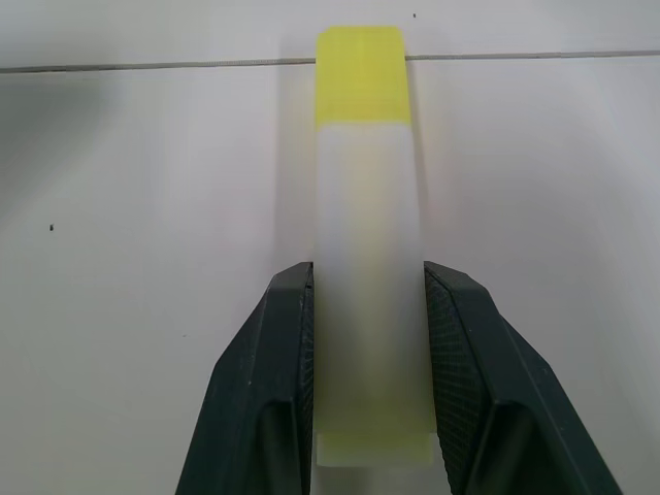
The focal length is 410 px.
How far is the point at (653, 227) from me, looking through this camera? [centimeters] 11.0
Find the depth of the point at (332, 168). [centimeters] 9.7
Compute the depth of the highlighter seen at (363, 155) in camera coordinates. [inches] 3.8
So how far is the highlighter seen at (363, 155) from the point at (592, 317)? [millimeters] 68
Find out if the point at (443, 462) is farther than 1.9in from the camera Yes
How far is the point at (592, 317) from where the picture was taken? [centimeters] 9.8
